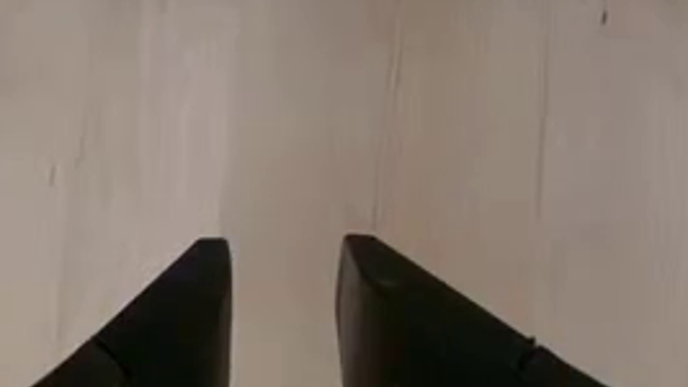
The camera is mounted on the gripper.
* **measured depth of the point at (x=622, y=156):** 25.6 centimetres.
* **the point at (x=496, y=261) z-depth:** 25.7 centimetres.
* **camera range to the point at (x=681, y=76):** 25.6 centimetres.
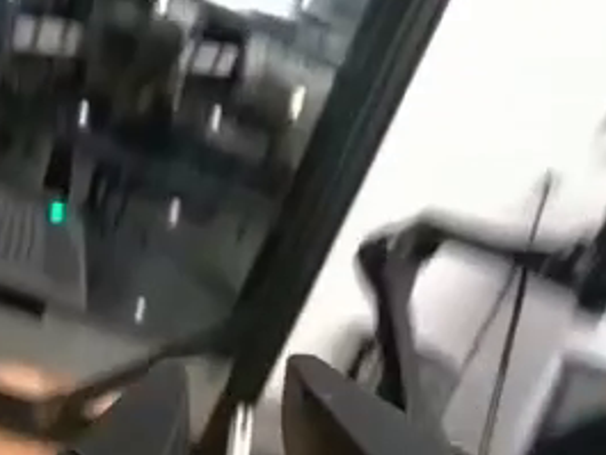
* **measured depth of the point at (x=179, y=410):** 8.4 centimetres.
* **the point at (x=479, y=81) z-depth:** 244.2 centimetres.
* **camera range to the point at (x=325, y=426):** 8.0 centimetres.
